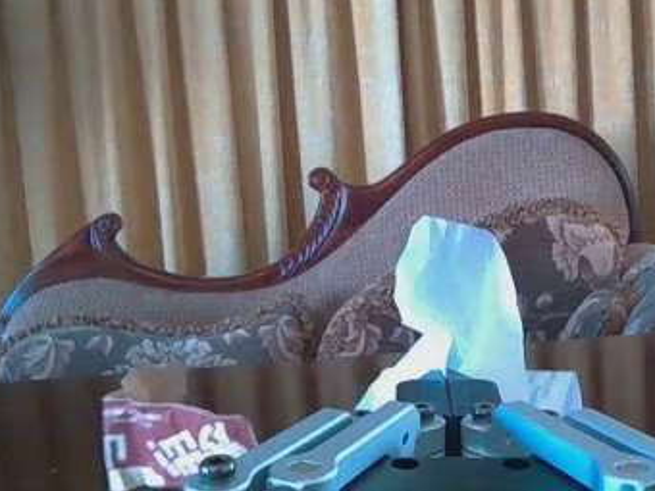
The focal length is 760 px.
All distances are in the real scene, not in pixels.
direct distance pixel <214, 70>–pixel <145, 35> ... 0.25 m.
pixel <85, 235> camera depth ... 2.00 m.
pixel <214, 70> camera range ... 2.44 m.
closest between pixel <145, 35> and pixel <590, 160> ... Pixel <590, 160>.
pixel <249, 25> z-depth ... 2.42 m.
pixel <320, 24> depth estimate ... 2.40 m.
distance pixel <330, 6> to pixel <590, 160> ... 1.01 m.
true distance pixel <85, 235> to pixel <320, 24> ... 0.99 m.
